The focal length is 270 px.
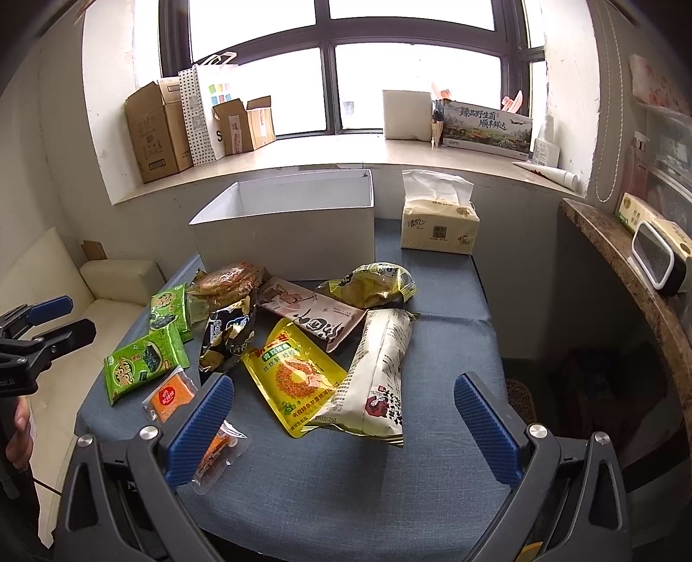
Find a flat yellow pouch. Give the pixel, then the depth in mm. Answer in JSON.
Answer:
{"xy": [294, 376], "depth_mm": 270}

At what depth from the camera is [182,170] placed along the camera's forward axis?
0.758 metres

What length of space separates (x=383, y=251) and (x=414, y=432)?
32.0 cm

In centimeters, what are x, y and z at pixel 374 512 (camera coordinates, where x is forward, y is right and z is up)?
(17.3, 2.9, -18.4)

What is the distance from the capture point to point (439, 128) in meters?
0.615

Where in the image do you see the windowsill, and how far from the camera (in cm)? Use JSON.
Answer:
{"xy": [303, 156], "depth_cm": 60.0}

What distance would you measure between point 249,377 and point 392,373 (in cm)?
17.0

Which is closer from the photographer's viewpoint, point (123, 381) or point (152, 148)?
point (123, 381)

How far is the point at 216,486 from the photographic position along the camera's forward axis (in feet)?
0.626

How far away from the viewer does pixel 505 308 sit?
2.149 feet

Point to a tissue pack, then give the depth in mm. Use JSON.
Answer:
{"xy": [439, 225], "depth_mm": 419}

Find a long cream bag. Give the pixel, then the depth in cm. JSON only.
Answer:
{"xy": [381, 376], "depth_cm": 20.6}

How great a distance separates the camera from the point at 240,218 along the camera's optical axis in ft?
1.147

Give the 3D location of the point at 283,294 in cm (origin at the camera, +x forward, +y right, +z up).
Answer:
(36.5, -8.0, 0.7)

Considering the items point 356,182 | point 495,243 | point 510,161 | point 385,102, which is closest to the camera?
point 356,182

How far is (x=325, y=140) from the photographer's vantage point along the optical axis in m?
0.796

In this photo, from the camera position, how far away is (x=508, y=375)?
842mm

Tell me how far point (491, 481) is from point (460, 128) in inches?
33.25

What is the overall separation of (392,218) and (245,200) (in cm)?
33.1

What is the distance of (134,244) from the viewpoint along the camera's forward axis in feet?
2.523

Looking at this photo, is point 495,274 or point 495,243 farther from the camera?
point 495,274
